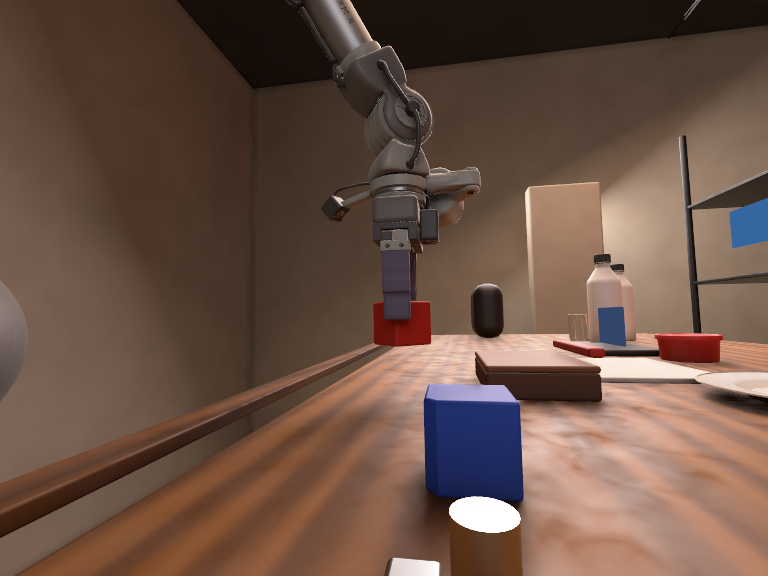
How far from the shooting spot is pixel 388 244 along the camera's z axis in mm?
401

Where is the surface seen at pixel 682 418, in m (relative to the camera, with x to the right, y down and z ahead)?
(0.266, 0.116, 0.336)

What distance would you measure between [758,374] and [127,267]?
2.56m

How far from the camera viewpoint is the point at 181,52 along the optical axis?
104.22 inches

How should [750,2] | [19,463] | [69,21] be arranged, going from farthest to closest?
1. [750,2]
2. [69,21]
3. [19,463]

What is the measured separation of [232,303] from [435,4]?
275.2 centimetres

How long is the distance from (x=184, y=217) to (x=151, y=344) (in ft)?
2.94

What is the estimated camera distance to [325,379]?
331.4 centimetres

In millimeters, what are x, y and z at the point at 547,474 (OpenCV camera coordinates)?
(97, 111, 224)

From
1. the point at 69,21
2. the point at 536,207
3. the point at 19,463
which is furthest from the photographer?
the point at 536,207

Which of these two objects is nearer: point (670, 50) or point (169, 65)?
point (169, 65)

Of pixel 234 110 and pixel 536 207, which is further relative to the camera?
pixel 234 110

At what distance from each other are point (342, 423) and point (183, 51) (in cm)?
324.8

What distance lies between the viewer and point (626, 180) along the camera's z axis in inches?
118.87

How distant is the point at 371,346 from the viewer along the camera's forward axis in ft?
3.35

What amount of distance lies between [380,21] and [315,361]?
9.054 feet

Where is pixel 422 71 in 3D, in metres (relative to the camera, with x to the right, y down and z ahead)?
(0.343, -1.931, 3.366)

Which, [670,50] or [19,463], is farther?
[670,50]

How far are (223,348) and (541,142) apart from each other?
311.7 cm

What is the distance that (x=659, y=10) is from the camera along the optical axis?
2.77m

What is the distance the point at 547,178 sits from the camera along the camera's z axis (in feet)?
10.24

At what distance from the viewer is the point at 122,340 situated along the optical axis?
2101mm

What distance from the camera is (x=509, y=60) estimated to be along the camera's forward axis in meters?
3.24
